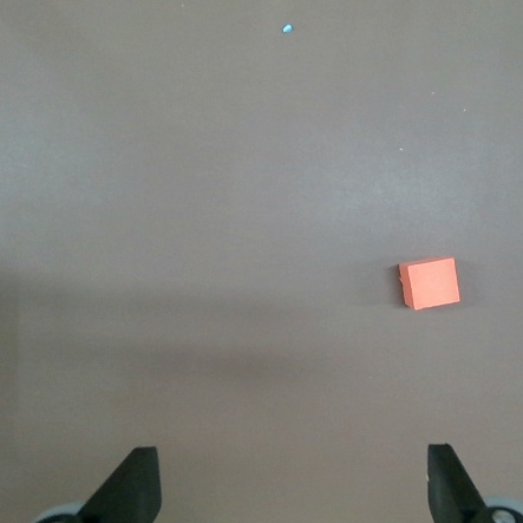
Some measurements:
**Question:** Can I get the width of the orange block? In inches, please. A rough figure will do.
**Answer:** 3

